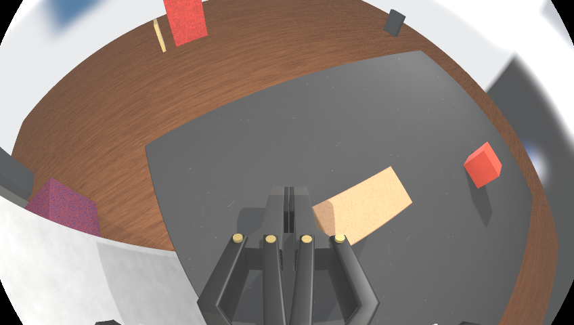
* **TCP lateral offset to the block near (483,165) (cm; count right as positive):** 35.8
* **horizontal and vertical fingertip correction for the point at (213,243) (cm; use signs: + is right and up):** [-8.3, -8.3]
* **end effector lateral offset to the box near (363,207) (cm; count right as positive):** 5.8
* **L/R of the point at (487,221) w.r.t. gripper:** right
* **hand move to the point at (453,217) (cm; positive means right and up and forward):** [26.4, -9.2, 5.6]
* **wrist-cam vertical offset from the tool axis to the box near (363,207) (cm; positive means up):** -1.3
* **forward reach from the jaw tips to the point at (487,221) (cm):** 4.4
